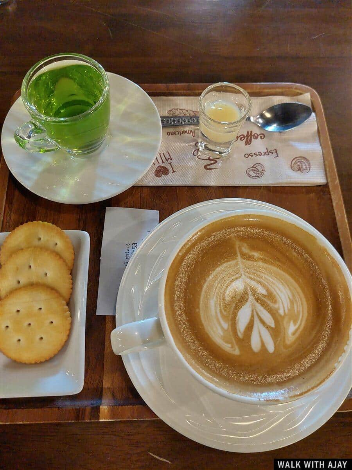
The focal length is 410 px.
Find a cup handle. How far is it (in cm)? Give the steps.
Position in the image: (137, 336)
Edge pixels: (111, 344), (161, 328)
Size in the image = √((161 − 111)² + (344 − 328)²) = 52 px
True size ≈ 2.8 cm
Distance from the camera = focal length × true size ÷ size in the image = 410 × 2.8 ÷ 52 = 22.1 cm
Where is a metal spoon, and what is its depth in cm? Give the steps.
Position in the image: (263, 120)
Edge pixels: (161, 122), (309, 115)
Size in the image = √((309 − 161)² + (122 − 115)²) = 148 px
True size ≈ 11.3 cm
Distance from the camera = focal length × true size ÷ size in the image = 410 × 11.3 ÷ 148 = 31.3 cm
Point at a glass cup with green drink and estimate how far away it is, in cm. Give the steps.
Position in the image: (65, 105)
Edge pixels: (51, 150), (80, 54)
Size in the image = √((80 − 51)² + (150 − 54)²) = 100 px
True size ≈ 6.7 cm
Distance from the camera = focal length × true size ÷ size in the image = 410 × 6.7 ÷ 100 = 27.5 cm
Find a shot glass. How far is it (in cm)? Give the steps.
Position in the image: (221, 117)
Edge pixels: (211, 153), (230, 83)
Size in the image = √((230 − 211)² + (153 − 83)²) = 73 px
True size ≈ 5.4 cm
Distance from the camera = focal length × true size ÷ size in the image = 410 × 5.4 ÷ 73 = 30.3 cm
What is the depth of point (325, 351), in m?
0.220
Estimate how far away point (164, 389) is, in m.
0.239
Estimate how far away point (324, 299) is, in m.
0.229
